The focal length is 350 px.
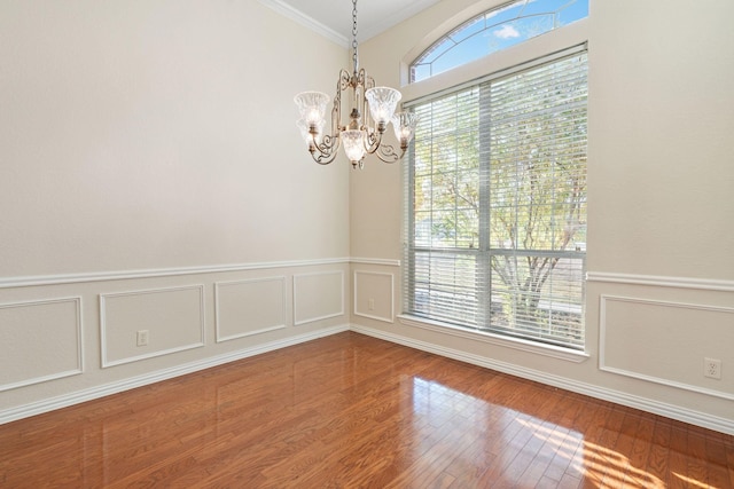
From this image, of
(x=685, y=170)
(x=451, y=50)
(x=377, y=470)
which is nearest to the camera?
(x=377, y=470)

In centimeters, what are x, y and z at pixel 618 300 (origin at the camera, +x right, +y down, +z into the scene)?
(180, 40, 252)

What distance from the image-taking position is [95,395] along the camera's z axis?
2641mm

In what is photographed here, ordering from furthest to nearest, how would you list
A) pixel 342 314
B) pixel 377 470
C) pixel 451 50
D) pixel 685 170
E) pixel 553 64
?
1. pixel 342 314
2. pixel 451 50
3. pixel 553 64
4. pixel 685 170
5. pixel 377 470

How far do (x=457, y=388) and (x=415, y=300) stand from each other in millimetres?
1232

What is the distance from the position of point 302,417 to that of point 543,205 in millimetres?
2453

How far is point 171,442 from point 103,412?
29.5 inches

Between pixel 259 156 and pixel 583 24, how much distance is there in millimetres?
2947

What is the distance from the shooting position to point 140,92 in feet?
9.16

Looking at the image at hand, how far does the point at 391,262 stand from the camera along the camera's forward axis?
399cm

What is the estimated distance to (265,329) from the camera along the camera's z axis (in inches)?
144

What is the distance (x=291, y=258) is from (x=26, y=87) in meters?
2.41

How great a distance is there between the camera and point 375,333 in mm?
4195

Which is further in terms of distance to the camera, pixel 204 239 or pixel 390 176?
pixel 390 176

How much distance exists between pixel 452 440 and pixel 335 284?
2500 millimetres

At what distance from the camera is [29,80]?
235 centimetres

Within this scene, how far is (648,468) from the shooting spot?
1857 millimetres

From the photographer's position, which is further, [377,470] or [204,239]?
[204,239]

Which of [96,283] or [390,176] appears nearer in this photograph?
[96,283]

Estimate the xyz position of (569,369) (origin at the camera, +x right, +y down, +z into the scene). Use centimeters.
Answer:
(157, 97, 275)

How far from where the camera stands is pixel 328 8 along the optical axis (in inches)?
144

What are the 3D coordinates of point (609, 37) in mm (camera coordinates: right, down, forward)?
(1731, -1481, 2520)

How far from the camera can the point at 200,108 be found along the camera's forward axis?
3.12 meters
